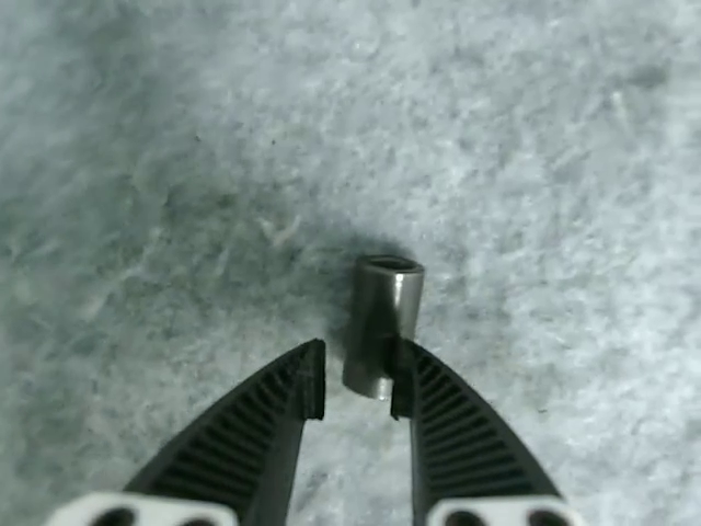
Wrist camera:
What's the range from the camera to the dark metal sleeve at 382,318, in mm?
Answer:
120
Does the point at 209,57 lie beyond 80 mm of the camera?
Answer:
yep
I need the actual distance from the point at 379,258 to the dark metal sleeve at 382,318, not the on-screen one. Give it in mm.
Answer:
20
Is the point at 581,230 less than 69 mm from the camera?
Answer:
nope
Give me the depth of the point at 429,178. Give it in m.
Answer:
0.131
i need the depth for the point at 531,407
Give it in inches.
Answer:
5.5
